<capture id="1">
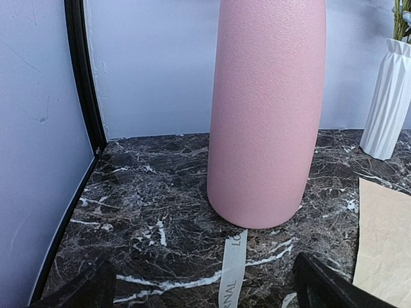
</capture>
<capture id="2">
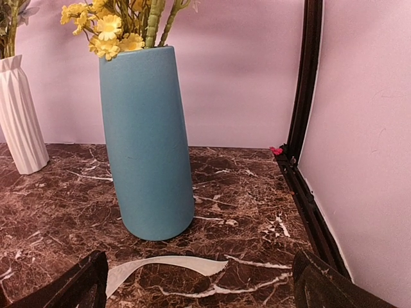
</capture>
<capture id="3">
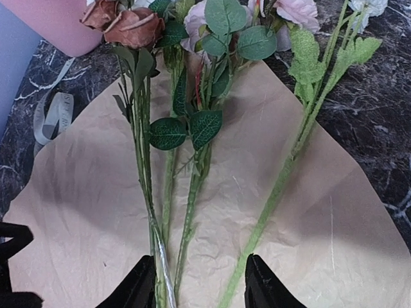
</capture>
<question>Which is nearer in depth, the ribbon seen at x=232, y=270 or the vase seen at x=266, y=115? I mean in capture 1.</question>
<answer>vase</answer>
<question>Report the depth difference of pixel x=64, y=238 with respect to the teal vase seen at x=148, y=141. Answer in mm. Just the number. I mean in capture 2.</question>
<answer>54</answer>
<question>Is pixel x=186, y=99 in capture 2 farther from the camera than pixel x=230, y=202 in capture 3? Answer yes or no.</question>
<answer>yes</answer>
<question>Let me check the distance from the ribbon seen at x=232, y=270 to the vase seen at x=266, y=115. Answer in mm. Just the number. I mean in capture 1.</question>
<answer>152</answer>
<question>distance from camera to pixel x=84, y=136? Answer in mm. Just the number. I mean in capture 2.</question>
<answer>512</answer>
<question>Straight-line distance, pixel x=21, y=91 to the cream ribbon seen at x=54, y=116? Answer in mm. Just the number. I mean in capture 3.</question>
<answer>225</answer>
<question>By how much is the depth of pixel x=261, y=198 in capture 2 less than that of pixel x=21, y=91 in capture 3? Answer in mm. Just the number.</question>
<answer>52</answer>
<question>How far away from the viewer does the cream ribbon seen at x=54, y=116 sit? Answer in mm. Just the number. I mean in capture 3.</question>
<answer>293</answer>
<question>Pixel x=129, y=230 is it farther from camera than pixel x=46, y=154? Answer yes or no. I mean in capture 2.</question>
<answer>no</answer>
